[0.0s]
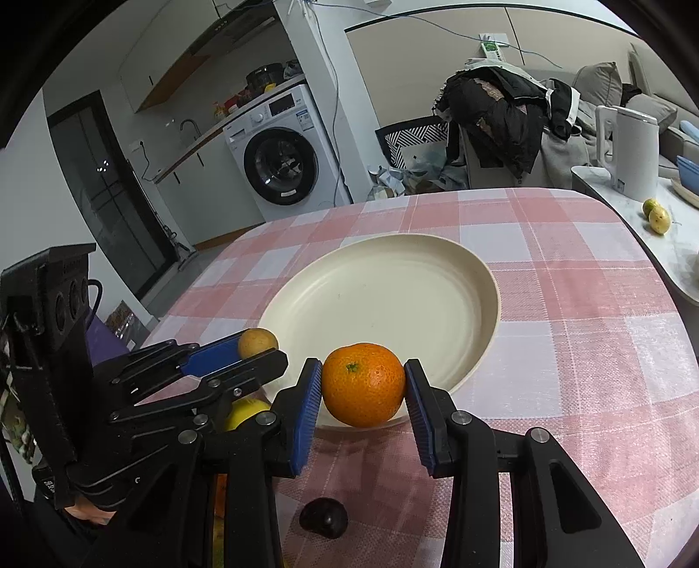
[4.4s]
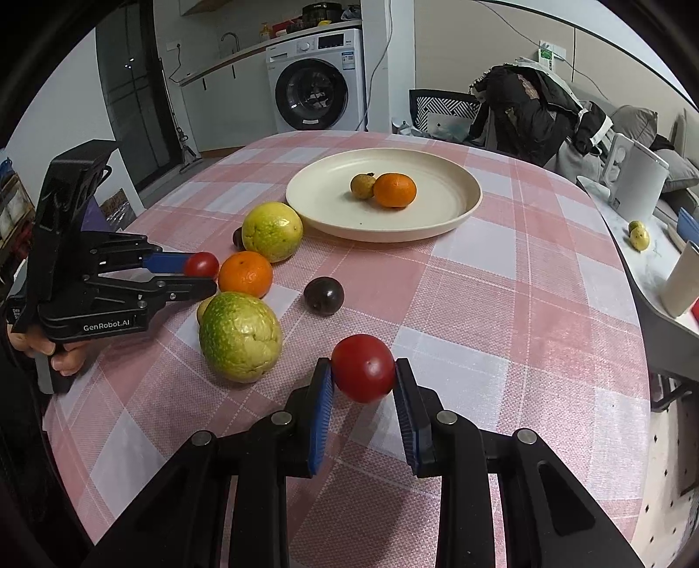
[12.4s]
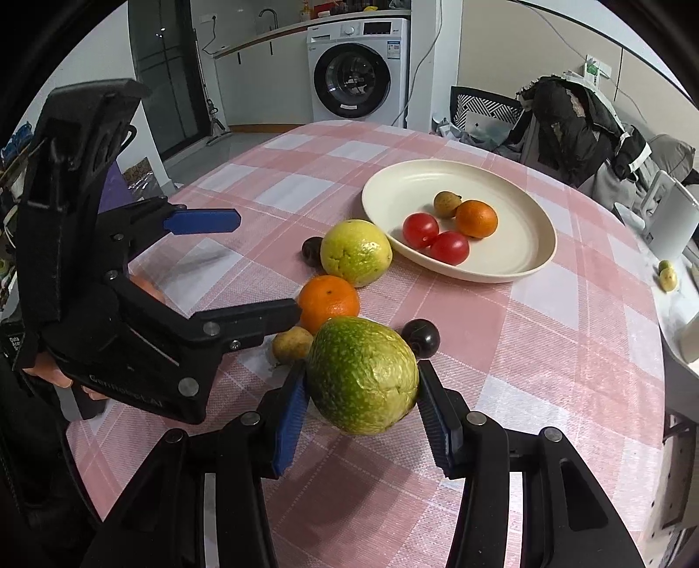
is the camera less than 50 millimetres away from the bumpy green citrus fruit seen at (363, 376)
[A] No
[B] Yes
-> A
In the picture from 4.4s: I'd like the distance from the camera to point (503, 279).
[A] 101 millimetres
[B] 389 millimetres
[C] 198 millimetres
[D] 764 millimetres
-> C
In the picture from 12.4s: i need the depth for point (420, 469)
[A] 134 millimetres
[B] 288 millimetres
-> A
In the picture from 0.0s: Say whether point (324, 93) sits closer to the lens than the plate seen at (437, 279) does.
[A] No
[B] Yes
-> A
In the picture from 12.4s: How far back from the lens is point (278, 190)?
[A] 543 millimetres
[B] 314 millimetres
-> B
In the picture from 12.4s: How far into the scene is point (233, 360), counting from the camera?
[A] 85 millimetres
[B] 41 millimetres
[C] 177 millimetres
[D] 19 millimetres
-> C
